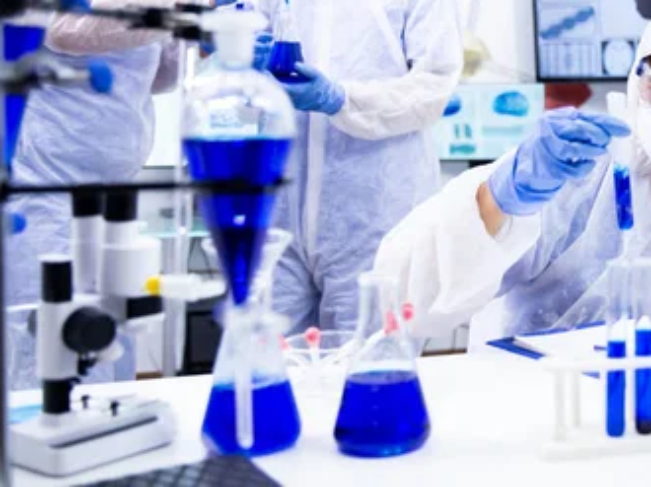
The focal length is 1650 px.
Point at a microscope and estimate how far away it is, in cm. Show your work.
Location: (89, 340)
Opposite edges: (75, 472), (119, 192)
Apparent size = √((119 - 75)² + (472 - 192)²) = 283 px
Actual size ≈ 26.7 cm
Distance from the camera = focal length · actual size / apparent size = 1650 · 26.7 / 283 = 155.7 cm
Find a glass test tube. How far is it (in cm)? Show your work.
Location: (644, 340)
Opposite edges: (642, 257), (644, 434)
Apparent size = √((644 - 642)² + (434 - 257)²) = 177 px
Actual size ≈ 17.8 cm
Distance from the camera = focal length · actual size / apparent size = 1650 · 17.8 / 177 = 165.9 cm
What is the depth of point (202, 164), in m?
1.490
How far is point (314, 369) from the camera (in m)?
1.834
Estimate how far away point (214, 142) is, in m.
1.477
